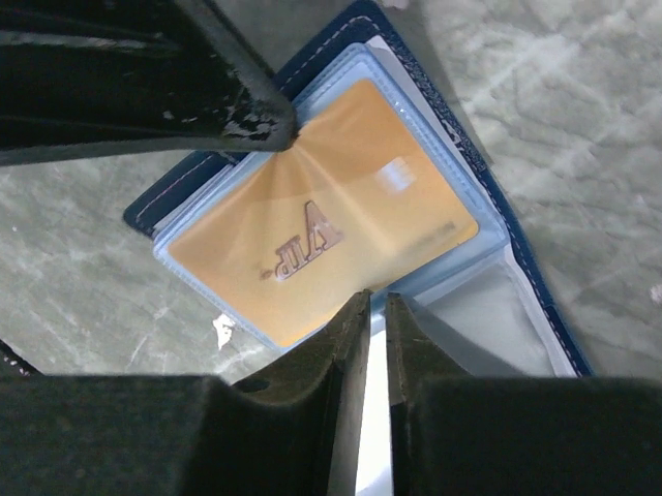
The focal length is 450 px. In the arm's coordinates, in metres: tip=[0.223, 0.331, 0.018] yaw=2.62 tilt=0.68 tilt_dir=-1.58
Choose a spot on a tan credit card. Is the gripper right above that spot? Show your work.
Tan credit card: pixel (348, 212)
Where the gripper would land: (385, 294)
Gap right in the image ≈ -0.006 m
Gap up in the image ≈ 0.031 m
Image right, in the arm's axes = (cos(yaw), sin(yaw)) = (cos(2.62), sin(2.62)) = (-0.867, 0.498)
Image up, in the arm's axes = (-sin(yaw), cos(yaw)) = (-0.498, -0.867)
Move = gap right × image right + gap up × image up = -0.006 × (-0.867, 0.498) + 0.031 × (-0.498, -0.867) = (-0.010, -0.030) m
Goal = tip + move = (0.223, 0.331) + (-0.010, -0.030) = (0.213, 0.301) m
Distance to move = √((-0.010)² + (-0.030)²) = 0.032 m
Lined up (within 0.02 m)? 0.032 ≥ 0.02, so no
